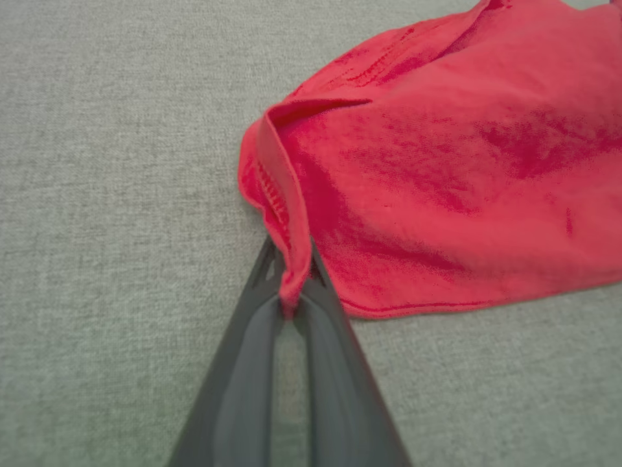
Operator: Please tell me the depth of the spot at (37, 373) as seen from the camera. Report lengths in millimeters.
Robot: ~75 mm.
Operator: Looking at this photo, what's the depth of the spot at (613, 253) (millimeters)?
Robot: ~123 mm.
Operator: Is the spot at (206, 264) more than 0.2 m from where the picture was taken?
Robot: No.
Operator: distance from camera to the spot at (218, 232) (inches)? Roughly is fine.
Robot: ~4 in.
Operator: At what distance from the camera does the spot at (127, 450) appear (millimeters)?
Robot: ~74 mm.
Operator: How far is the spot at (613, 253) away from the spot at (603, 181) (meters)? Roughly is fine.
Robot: ~0.03 m.
